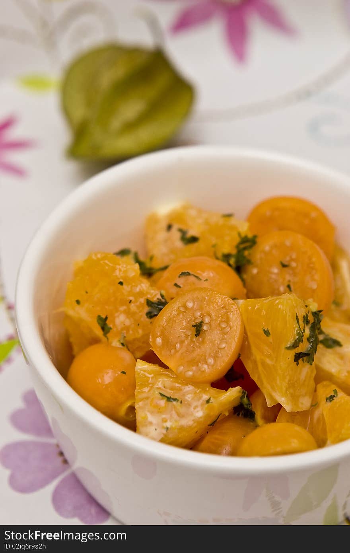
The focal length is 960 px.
**Give an estimate of the overall length of the green herb garnish seen at (310, 340).**
0.4 inches

**How wide should I open the fingers to get around the green physalis husk?
(A) 3.2 inches (B) 1.3 inches (C) 2.0 inches**
B

**Could you estimate how far the green herb garnish seen at (310, 340) is from the camera?
(A) 3.6 inches (B) 6.8 inches**
B

**Length of the orange segment seen at (279, 350) (longest side)?**
0.8 inches

**From this vantage point, how far off is the green physalis husk?
(A) 5.3 inches (B) 2.6 inches (C) 1.3 inches (D) 10.7 inches**
D

